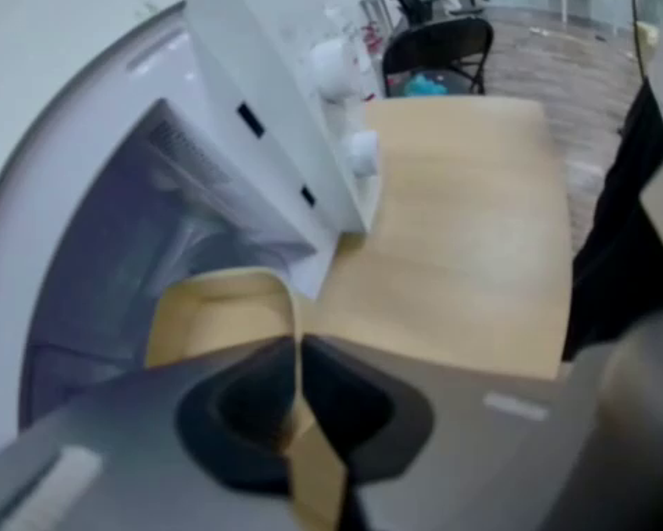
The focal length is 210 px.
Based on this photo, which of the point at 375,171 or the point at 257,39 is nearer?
the point at 257,39

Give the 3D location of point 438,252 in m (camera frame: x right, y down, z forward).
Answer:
(0.109, -0.011, 0.209)

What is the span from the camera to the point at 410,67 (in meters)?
0.527

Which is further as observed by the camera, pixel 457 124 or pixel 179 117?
pixel 457 124

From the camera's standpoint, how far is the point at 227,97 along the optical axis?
8.4 cm

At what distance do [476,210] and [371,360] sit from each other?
0.693ft

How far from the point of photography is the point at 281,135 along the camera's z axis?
0.121 meters

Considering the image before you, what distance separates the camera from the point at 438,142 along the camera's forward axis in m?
0.252

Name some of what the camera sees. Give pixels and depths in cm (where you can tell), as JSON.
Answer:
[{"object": "white microwave", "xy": [264, 132], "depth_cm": 11.4}, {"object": "black chair", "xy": [439, 49]}, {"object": "wooden table", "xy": [460, 239], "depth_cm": 20.5}, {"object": "tan container", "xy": [214, 319]}]

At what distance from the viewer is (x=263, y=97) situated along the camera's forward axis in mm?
94

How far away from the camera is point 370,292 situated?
22.0 cm

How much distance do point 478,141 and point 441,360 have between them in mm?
269

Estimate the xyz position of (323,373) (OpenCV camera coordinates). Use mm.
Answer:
(-3, 49, 92)

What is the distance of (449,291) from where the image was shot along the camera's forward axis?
7.65 inches

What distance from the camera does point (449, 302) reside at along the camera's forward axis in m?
0.191

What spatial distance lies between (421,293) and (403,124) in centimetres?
26.2

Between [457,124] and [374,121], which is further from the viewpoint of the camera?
[374,121]

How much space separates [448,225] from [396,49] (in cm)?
67.4
